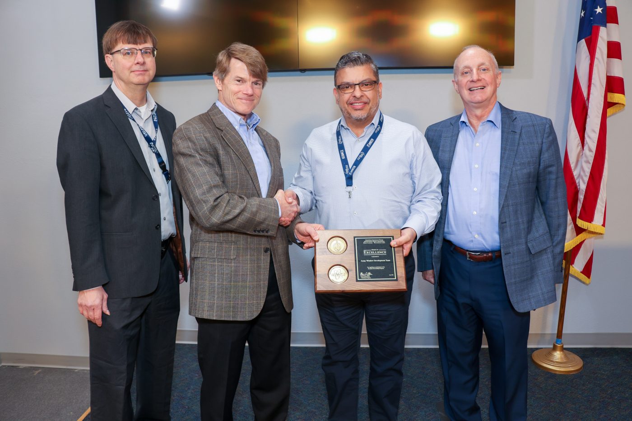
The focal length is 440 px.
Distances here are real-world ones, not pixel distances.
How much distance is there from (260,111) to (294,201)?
150 cm

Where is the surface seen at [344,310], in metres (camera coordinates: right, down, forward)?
(0.14, 0.49, 2.13)

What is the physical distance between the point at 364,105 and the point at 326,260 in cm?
75

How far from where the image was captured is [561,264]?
7.07ft

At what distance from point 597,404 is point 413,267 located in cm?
146

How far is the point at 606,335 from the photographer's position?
11.0 ft

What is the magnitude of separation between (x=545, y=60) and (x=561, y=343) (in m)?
2.02

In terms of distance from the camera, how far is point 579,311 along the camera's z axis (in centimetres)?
337

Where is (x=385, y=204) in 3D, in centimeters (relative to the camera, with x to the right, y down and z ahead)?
(33, -3, 210)

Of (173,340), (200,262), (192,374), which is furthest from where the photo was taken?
(192,374)

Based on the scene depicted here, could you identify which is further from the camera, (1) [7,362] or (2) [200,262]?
(1) [7,362]

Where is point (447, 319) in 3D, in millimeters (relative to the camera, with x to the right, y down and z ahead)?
(688, 573, 2299)

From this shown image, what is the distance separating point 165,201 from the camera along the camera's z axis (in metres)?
2.04

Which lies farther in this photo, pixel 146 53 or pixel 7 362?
pixel 7 362

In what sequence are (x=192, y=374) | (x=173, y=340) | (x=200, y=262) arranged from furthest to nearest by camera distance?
(x=192, y=374) > (x=173, y=340) > (x=200, y=262)

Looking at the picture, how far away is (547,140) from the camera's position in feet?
6.88

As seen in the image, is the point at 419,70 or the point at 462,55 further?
the point at 419,70

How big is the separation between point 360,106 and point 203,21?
167 centimetres

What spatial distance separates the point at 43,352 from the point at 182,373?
1.32 m

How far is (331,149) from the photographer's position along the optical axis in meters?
2.19

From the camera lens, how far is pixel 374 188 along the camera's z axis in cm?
209

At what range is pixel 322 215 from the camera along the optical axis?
2.21 m

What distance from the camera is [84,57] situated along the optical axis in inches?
128
